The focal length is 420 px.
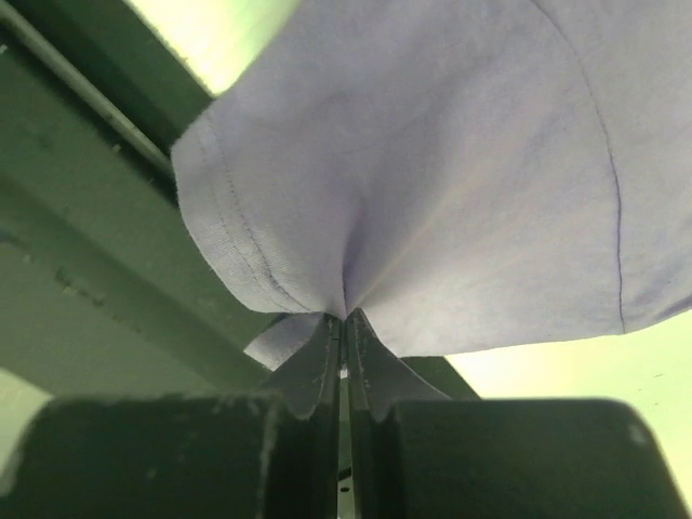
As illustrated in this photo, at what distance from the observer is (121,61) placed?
130 millimetres

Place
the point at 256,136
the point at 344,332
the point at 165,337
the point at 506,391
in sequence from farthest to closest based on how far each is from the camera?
the point at 506,391
the point at 165,337
the point at 256,136
the point at 344,332

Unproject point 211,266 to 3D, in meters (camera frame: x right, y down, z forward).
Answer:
(-0.053, 0.000, 0.165)

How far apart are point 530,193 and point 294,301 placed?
10.0 cm

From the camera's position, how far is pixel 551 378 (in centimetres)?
23.1

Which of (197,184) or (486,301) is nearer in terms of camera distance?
(197,184)

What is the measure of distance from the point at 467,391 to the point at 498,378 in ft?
0.061

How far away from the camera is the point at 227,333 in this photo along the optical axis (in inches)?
7.62

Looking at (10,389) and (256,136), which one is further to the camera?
(10,389)

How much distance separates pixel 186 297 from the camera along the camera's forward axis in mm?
181

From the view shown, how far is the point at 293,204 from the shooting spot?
0.150 metres

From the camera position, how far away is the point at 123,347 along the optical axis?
0.194 m

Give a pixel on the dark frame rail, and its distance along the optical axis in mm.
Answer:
[98, 239], 162 mm

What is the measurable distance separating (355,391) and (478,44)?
112 millimetres

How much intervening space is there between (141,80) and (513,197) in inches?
5.40

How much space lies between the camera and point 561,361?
0.224 meters

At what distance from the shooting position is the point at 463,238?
0.561ft

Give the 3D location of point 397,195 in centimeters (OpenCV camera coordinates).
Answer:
(1.8, -2.6, 15.4)
